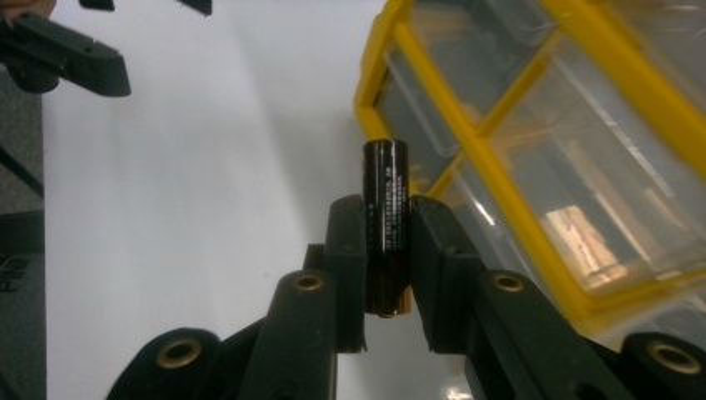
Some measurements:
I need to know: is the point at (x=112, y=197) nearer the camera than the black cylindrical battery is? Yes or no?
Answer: No.
